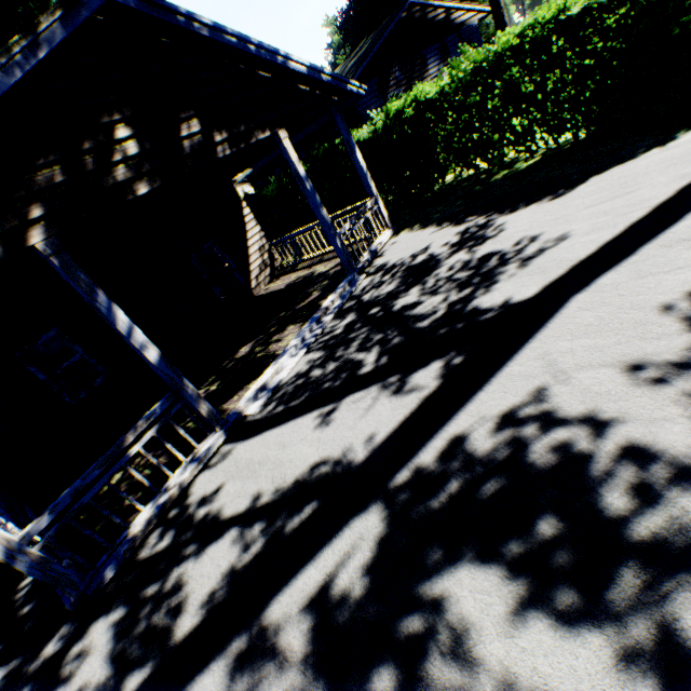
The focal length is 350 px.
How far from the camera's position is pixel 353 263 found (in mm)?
8750

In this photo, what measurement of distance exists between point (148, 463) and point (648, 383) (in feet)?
23.3

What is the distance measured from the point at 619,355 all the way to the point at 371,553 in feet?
9.82

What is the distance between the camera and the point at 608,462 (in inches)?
105

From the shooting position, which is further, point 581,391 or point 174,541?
point 174,541

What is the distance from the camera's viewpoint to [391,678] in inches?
89.9

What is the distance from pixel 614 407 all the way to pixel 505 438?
92 centimetres

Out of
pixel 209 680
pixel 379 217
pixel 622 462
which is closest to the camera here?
pixel 622 462

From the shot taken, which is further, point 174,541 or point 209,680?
point 174,541

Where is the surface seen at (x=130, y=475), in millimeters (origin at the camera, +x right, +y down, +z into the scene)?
(-3816, 2305, 6121)

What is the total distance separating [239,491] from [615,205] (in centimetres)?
715

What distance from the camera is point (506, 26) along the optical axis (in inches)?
664

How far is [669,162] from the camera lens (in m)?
5.79

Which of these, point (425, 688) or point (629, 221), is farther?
point (629, 221)

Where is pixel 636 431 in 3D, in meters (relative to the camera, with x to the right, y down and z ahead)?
(2.31, 0.68, 2.75)

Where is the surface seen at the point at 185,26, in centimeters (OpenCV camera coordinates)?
(-242, -481, 521)

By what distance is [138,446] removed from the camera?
4777mm

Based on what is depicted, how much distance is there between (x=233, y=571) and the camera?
11.7ft

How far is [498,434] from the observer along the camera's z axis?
10.9 ft

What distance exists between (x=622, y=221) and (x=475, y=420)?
4074mm

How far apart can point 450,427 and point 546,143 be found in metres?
8.81

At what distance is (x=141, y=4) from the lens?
475 cm

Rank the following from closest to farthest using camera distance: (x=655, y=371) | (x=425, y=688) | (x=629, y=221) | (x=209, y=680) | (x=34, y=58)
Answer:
1. (x=425, y=688)
2. (x=209, y=680)
3. (x=655, y=371)
4. (x=34, y=58)
5. (x=629, y=221)
